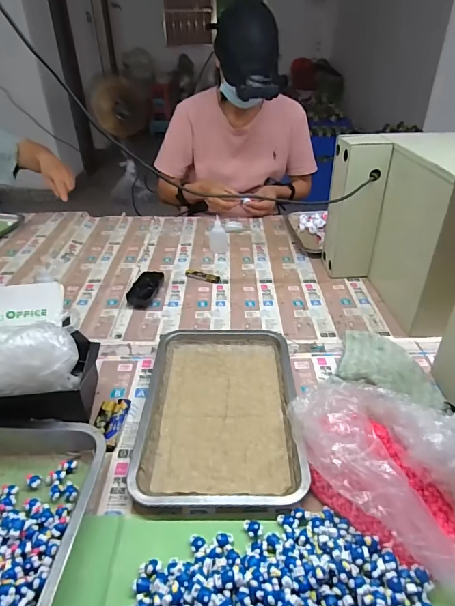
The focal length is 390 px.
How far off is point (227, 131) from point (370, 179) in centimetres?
60.0

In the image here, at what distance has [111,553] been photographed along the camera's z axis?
40.3 centimetres

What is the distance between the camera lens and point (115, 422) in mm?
536

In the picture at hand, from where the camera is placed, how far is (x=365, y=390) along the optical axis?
52.9 cm

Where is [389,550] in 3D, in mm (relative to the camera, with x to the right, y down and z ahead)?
(159, 244, 387)

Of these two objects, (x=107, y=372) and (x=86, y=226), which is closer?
(x=107, y=372)

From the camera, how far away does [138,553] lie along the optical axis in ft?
1.314

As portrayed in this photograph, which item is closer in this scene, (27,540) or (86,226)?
(27,540)

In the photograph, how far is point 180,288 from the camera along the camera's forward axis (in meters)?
0.850

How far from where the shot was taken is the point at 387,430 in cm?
48.4

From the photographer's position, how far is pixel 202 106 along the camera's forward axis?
1.174m

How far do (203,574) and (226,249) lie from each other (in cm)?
74.0

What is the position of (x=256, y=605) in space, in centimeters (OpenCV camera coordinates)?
(2.5, 25.8, 33.4)

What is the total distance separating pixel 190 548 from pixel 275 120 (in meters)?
1.147

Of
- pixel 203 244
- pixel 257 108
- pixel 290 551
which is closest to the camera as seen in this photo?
pixel 290 551

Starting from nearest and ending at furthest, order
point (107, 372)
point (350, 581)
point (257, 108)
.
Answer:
point (350, 581) → point (107, 372) → point (257, 108)

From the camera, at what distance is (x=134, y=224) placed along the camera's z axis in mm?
1152

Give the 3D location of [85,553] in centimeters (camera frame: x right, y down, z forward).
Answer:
(-14.5, 25.7, 40.2)

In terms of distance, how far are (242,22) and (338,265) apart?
0.613 metres

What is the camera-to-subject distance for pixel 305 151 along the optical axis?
126.1 cm

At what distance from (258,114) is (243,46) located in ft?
0.830

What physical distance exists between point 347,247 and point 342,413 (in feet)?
1.549

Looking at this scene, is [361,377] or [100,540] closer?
[100,540]
